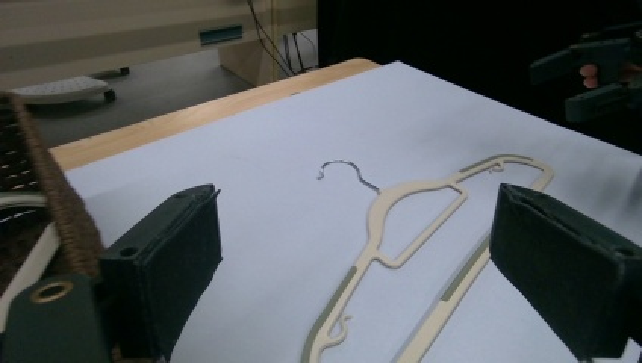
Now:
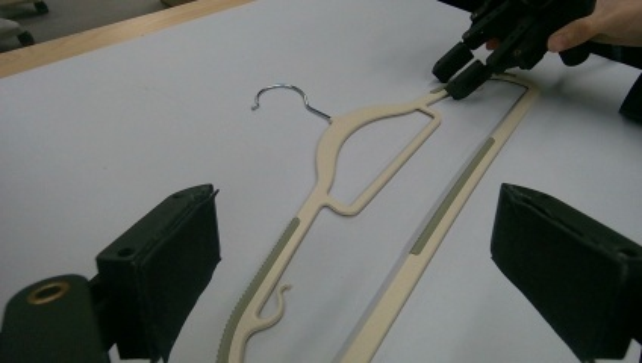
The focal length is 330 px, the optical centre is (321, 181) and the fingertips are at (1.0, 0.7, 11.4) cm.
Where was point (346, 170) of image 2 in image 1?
[391, 231]
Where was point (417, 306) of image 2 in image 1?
[445, 340]
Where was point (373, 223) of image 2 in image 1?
[412, 274]
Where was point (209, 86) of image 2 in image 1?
[285, 159]
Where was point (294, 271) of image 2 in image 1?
[353, 306]
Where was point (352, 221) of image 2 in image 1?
[396, 272]
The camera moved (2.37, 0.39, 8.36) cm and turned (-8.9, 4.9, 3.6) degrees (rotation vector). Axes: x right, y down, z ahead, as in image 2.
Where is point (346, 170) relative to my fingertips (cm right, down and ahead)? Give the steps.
Same point in image 1: (391, 231)
Lens distortion: small
Without the rotation = (391, 231) rotated by (8.9, -4.9, -3.6) degrees = (363, 176)
Parallax in x = 363 - 346 = 17 px
Pixels from centre = 363 - 321 = 42 px
Depth = (focal length * move right - pixels from centre * move ahead) / parallax = (330 * 2.37 - 42 * 8.36) / 17 = (782.1 - 351.12) / 17 = 430.98 / 17 = 25.4 cm
Right of the camera = (x - centre x) * depth / focal length = (346 - 321) * 25.4 / 330 = 1.9 cm
Down from the camera = (y - centre y) * depth / focal length = (170 - 181) * 25.4 / 330 = -0.8 cm
From the fingertips = (right, down, depth) - fingertips = (1.9, -0.8, 25.4) - (1.0, 0.7, 11.4) = (0.9, -1.5, 14.0) cm
Between the fingers? no
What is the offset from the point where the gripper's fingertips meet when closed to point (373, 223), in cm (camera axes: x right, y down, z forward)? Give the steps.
Same point in image 1: (412, 274)
Lens distortion: small
Without the rotation = (412, 274) rotated by (8.9, -4.9, -3.6) degrees = (384, 215)
Parallax in x = 384 - 373 = 11 px
Pixels from centre = 384 - 321 = 63 px
Depth = (focal length * move right - pixels from centre * move ahead) / parallax = (330 * 2.37 - 63 * 8.36) / 11 = (782.1 - 526.68) / 11 = 255.42 / 11 = 23.2 cm
Right of the camera = (x - centre x) * depth / focal length = (373 - 321) * 23.2 / 330 = 3.7 cm
Down from the camera = (y - centre y) * depth / focal length = (223 - 181) * 23.2 / 330 = 3.0 cm
From the fingertips = (right, down, depth) - fingertips = (3.7, 3.0, 23.2) - (1.0, 0.7, 11.4) = (2.7, 2.3, 11.8) cm
Between the fingers? no
